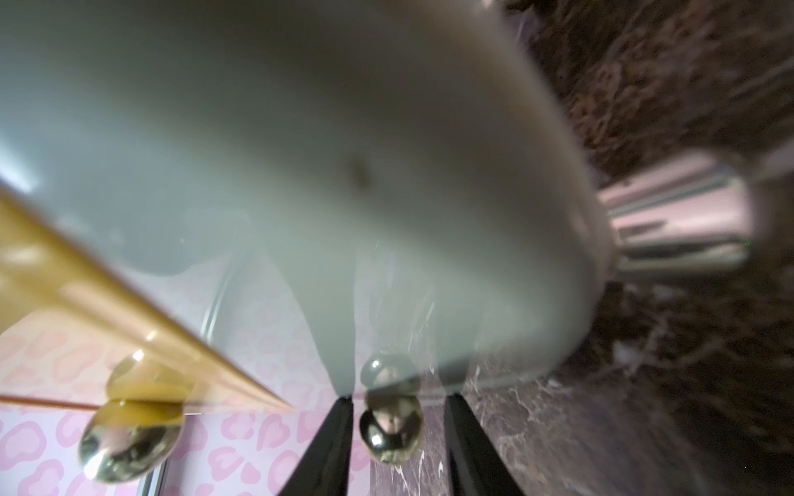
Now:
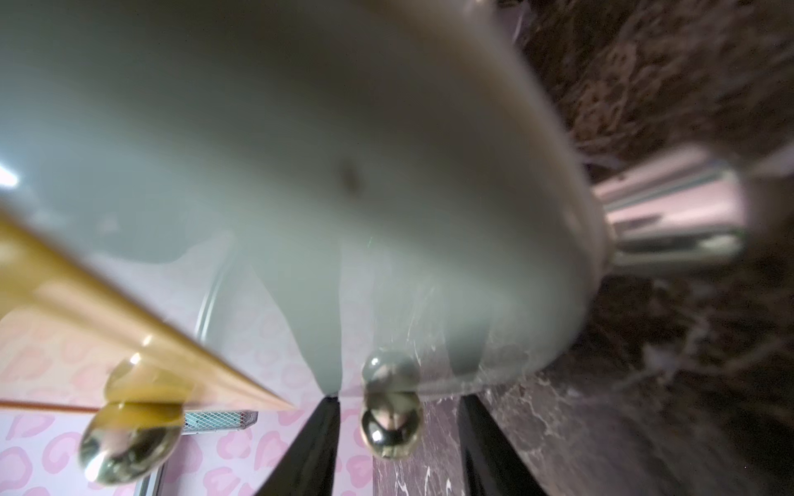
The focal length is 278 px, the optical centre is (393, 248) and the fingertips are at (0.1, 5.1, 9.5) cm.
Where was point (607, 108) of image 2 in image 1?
[594, 121]
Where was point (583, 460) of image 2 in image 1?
[559, 443]
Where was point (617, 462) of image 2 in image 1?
[587, 445]
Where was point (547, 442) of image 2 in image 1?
[529, 427]
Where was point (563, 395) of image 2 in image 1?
[544, 385]
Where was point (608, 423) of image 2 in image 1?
[581, 410]
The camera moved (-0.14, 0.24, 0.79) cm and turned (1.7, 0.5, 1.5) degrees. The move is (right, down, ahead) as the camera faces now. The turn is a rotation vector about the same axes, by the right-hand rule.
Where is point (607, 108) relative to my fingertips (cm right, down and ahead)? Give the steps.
Same point in image 1: (594, 121)
Lens distortion: small
Without the rotation = (594, 121) rotated by (-1.7, -0.5, -1.5) degrees = (585, 127)
Shift in x = 585 − 607 = -22 px
Pixels from centre = 585 − 393 = 192 px
Depth = (focal length × move right − pixels from centre × move ahead) ÷ shift = (278 × (-0.14) − 192 × 0.79) ÷ (-22) = (-38.92 − 151.68) ÷ (-22) = -190.6 ÷ (-22) = 8.7 cm
Right of the camera ≈ 6.7 cm
Down from the camera ≈ -4.1 cm
From the fingertips = (right, down, depth) − fingertips = (6.7, -4.1, 8.7) − (0.1, 5.1, 9.5) = (6.6, -9.2, -0.8) cm
Between the fingers? no
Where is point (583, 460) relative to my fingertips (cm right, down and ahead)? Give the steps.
Same point in image 1: (559, 443)
Lens distortion: small
Without the rotation = (559, 443) rotated by (-1.7, -0.5, -1.5) degrees = (564, 450)
Shift in x = 564 − 583 = -19 px
Pixels from centre = 564 − 393 = 171 px
Depth = (focal length × move right − pixels from centre × move ahead) ÷ shift = (278 × (-0.14) − 171 × 0.79) ÷ (-19) = (-38.92 − 135.09) ÷ (-19) = -174.01 ÷ (-19) = 9.2 cm
Right of the camera ≈ 6.3 cm
Down from the camera ≈ 6.5 cm
From the fingertips = (right, down, depth) − fingertips = (6.3, 6.5, 9.2) − (0.1, 5.1, 9.5) = (6.2, 1.4, -0.3) cm
Between the fingers? no
